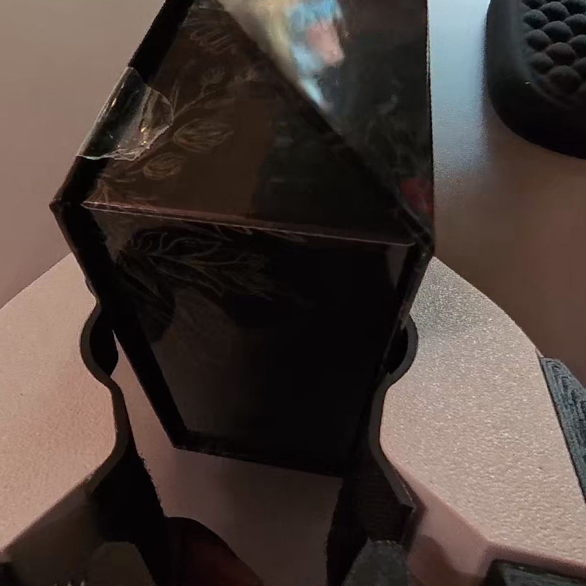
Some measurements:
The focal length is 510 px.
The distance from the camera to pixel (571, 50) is 268 mm.
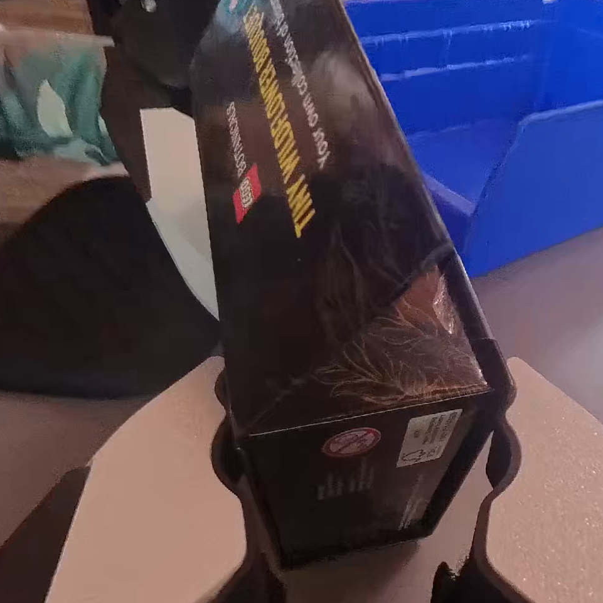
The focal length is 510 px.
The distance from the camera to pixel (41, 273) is 293 mm.
